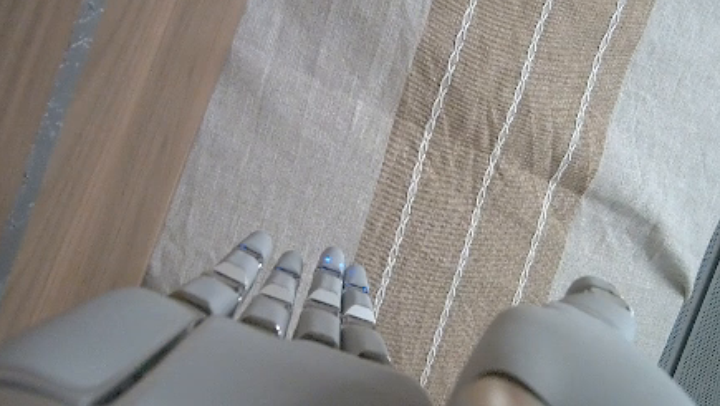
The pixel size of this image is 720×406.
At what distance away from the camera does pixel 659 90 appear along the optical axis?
598 millimetres

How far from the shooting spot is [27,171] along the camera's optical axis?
9.42 inches

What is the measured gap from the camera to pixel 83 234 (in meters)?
0.321

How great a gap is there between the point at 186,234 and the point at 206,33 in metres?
0.229

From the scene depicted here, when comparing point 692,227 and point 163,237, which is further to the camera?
point 692,227

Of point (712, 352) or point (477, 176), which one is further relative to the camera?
point (712, 352)

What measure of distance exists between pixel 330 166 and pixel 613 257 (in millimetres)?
485

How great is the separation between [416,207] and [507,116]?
0.183m

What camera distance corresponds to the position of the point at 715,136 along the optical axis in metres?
0.616

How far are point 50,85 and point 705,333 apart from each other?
5.508 feet

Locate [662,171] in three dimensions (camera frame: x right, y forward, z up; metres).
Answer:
(0.499, 0.598, 0.046)

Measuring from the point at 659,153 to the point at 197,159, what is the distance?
711 mm

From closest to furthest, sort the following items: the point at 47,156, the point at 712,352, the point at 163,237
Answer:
the point at 47,156, the point at 163,237, the point at 712,352

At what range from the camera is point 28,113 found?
22.8 centimetres

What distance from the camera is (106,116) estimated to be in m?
0.303

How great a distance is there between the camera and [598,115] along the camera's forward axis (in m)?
0.577

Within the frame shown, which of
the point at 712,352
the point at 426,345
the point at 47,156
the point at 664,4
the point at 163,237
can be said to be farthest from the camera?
the point at 712,352

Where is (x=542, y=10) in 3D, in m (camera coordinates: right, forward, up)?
(0.269, 0.569, 0.257)

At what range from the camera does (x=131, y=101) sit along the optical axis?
1.085 ft

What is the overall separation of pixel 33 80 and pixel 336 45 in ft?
1.228

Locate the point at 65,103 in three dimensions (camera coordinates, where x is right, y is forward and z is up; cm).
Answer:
(-19.0, 25.4, 5.7)

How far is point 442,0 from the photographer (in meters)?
0.549

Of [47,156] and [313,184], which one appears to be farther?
[313,184]
